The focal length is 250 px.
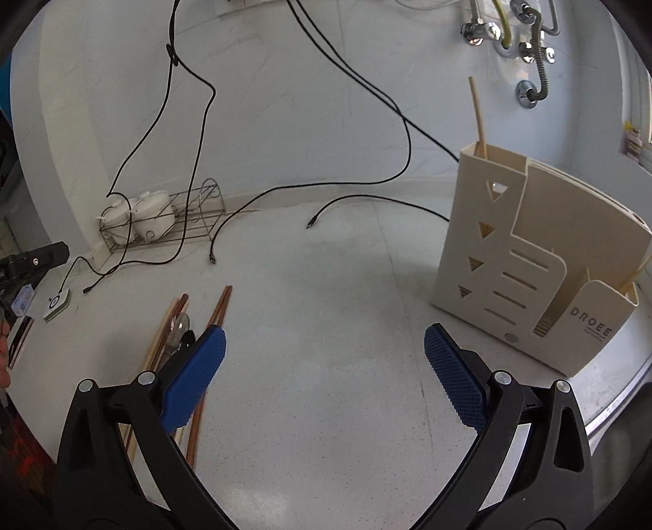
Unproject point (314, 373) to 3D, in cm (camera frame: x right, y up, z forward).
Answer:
(-0.9, -10.8, 21.6)

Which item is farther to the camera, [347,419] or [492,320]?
[492,320]

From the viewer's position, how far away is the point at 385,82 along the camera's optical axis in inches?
13.38

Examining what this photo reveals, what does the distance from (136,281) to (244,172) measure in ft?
0.958

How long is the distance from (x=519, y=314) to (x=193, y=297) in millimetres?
386

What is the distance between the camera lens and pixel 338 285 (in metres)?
0.305

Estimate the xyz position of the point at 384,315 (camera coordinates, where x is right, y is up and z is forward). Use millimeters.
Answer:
(66, -62, 260)

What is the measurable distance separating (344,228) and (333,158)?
0.457 ft

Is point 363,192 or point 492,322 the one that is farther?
point 363,192

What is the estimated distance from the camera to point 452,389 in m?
0.079

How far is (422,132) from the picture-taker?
394 millimetres

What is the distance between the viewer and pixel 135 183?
45.0 cm

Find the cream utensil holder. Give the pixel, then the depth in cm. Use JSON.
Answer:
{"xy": [526, 261], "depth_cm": 15.2}

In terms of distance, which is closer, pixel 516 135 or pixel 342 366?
pixel 342 366

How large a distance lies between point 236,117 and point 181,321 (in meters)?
0.351

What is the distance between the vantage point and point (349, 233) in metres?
0.388

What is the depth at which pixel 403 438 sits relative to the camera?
0.514ft

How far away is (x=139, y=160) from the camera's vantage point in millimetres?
415
